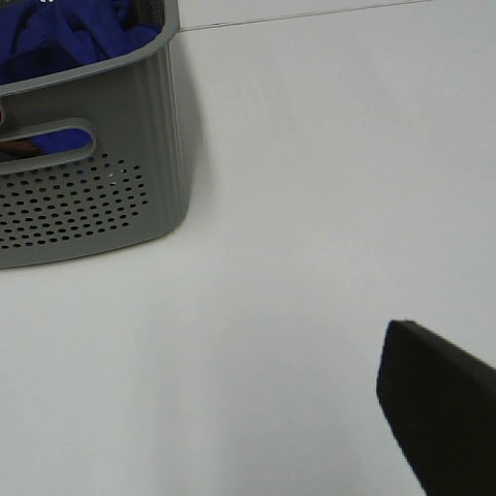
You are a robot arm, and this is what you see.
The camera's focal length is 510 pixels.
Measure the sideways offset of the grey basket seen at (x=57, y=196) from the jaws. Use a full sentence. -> The arm's lateral step to align the jaws with the grey basket seen at (x=57, y=196) is 3.5 inches to the left.
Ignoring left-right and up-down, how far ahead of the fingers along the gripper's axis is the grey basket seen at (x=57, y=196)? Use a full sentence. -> Looking down the gripper's axis, the fingertips are behind the grey basket seen at (x=57, y=196) by 10.7 inches.
